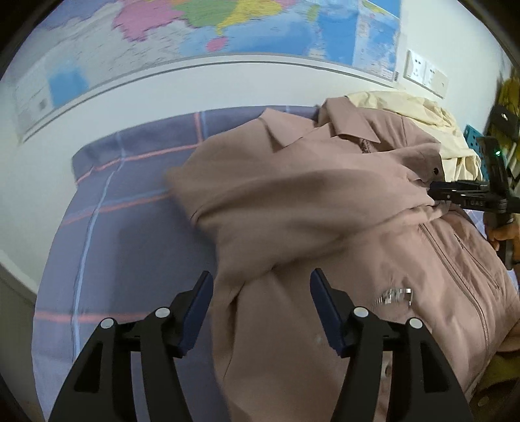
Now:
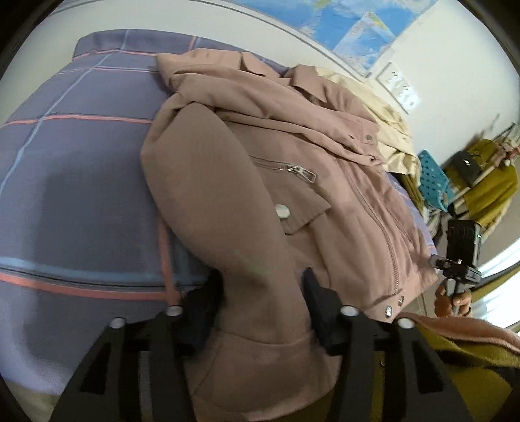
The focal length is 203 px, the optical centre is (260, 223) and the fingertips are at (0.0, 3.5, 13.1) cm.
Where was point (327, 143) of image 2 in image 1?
[410, 221]
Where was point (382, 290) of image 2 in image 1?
[472, 375]
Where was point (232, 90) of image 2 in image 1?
[291, 230]
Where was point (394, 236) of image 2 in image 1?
[486, 305]
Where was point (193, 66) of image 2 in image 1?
[219, 197]
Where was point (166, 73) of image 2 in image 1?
[188, 213]
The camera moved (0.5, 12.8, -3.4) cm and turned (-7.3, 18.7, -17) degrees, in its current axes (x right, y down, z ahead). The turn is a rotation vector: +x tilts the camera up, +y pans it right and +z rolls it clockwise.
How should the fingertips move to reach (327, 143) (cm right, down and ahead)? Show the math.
In image 1: (410, 221)
Lens distortion: too large to triangulate
Depth ≈ 26.7 cm
Right of the camera ≈ 9.8 cm
Down from the camera ≈ -11.6 cm
From the fingertips = (right, down, depth) − fingertips = (9.8, -11.6, 26.7) − (0.0, 3.5, 13.1) = (9.8, -15.1, 13.6) cm
If I closed now, would that point be between the fingertips? no
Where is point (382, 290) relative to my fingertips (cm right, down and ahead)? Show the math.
In image 1: (472, 375)
Lens distortion: too large to triangulate
Depth ≈ 17.0 cm
Right of the camera ≈ 12.3 cm
Down from the camera ≈ 6.8 cm
From the fingertips = (right, down, depth) − fingertips = (12.3, 6.8, 17.0) − (0.0, 3.5, 13.1) = (12.3, 3.3, 3.9) cm
If I closed now, would that point be between the fingertips? no
